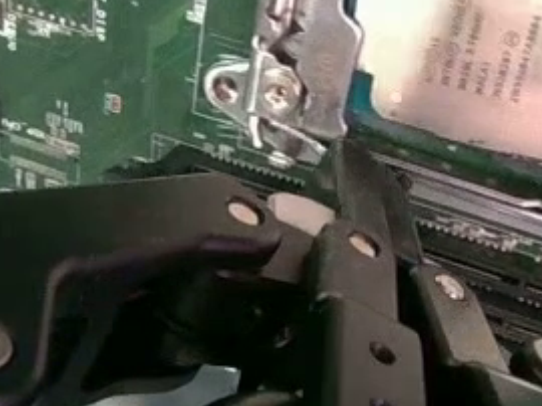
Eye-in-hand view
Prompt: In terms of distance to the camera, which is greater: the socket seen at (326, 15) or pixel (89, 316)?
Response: The socket seen at (326, 15) is more distant.

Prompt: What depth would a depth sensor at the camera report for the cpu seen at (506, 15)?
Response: 0.129 m, roughly.

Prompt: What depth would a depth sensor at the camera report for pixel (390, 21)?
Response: Estimated at 0.137 m.

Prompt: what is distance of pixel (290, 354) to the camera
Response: That's 0.104 m.

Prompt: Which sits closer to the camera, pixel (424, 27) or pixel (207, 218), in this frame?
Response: I'd say pixel (207, 218).

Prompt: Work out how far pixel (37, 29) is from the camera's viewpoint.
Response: I'd estimate 0.173 m.

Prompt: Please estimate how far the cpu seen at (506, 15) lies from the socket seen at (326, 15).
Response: About 0.031 m.

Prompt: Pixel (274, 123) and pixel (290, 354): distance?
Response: Roughly 0.064 m.

